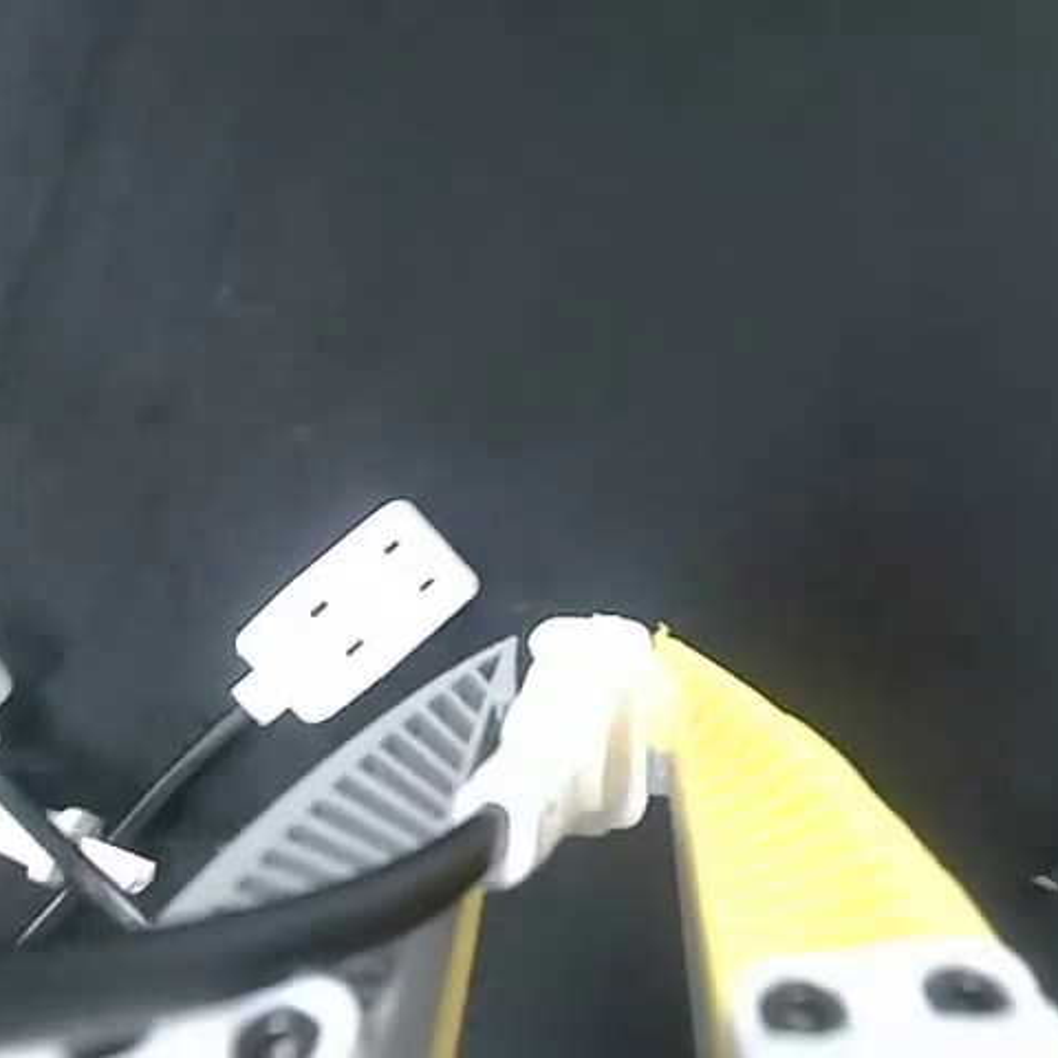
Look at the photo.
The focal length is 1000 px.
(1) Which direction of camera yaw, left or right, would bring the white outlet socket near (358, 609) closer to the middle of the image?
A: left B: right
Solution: A
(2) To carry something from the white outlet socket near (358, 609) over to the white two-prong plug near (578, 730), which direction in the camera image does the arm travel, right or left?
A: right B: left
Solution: A
